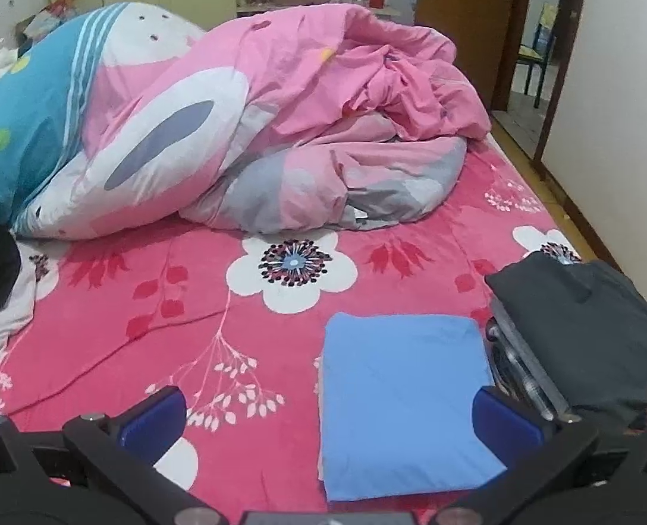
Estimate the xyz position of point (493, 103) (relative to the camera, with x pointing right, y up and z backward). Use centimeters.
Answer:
(116.0, 111.1, -274.4)

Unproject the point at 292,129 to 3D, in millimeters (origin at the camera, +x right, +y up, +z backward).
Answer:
(-67, 285, -916)

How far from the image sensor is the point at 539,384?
516mm

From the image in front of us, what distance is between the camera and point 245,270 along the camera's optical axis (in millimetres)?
836

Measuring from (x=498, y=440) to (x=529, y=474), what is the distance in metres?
0.053

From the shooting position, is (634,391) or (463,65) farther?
(463,65)

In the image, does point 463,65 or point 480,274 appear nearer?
point 480,274

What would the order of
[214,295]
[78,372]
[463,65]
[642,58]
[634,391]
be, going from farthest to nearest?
1. [463,65]
2. [642,58]
3. [214,295]
4. [78,372]
5. [634,391]

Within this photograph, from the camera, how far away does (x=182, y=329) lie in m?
0.727

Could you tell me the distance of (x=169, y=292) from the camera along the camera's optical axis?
2.598 ft

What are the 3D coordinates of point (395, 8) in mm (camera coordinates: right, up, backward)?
(397, 1440, -2169)

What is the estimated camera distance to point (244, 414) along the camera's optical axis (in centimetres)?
60.9

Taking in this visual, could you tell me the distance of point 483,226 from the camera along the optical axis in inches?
37.81

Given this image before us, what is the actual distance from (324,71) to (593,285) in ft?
2.360

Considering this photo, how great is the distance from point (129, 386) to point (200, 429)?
14.4cm

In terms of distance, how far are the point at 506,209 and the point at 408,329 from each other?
0.554 meters

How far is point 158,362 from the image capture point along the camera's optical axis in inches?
26.49

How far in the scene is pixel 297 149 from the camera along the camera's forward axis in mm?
895

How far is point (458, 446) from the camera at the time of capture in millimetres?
501

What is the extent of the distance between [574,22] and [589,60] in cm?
23.5

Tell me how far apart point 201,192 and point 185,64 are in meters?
0.294

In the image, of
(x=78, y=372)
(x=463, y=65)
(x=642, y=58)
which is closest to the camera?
(x=78, y=372)

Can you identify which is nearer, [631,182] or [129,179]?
[129,179]
